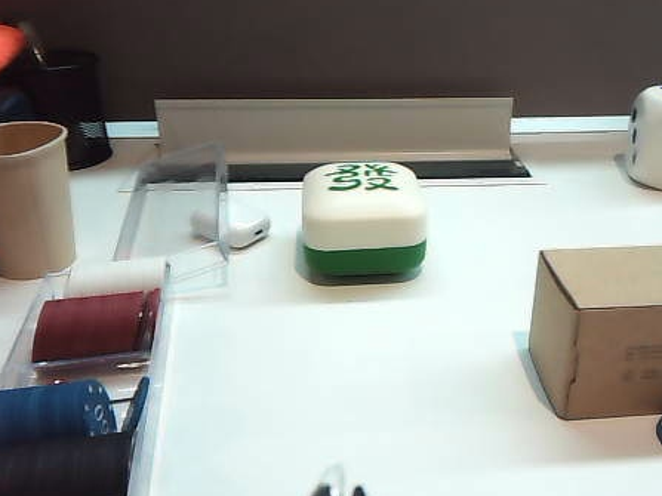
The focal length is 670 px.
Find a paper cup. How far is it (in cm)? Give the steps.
Pixel: (11, 165)
Edges: (3, 124), (14, 279)
Size in pixels = √((14 - 3)² + (279 - 124)²) = 155 px
Actual size ≈ 10.8 cm
Depth = focal length × actual size / size in pixels = 670 × 10.8 / 155 = 46.7 cm
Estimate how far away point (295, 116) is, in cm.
68.8
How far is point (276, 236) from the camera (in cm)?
53.3
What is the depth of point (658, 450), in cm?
32.8
